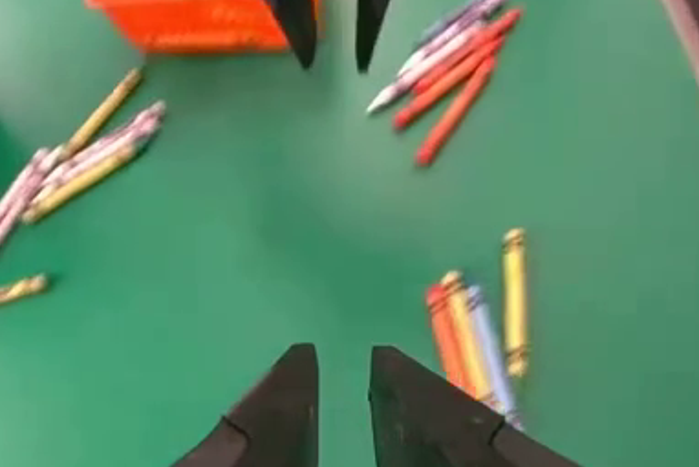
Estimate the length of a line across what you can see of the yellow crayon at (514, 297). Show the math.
Actual span ≈ 7.8 cm
Edge pixels: (512, 229), (517, 376)
Span in the image = √((517 - 512)² + (376 - 229)²) = 147 px
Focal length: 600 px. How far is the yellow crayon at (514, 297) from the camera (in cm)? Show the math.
Distance = focal length · actual span / span in the image = 600 · 7.8 / 147 = 31.8 cm
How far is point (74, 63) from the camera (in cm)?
43.0
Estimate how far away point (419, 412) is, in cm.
7.7
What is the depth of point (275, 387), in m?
0.085
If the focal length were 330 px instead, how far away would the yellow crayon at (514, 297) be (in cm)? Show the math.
Distance = focal length · actual span / span in the image = 330 · 7.8 / 147 = 17.5 cm
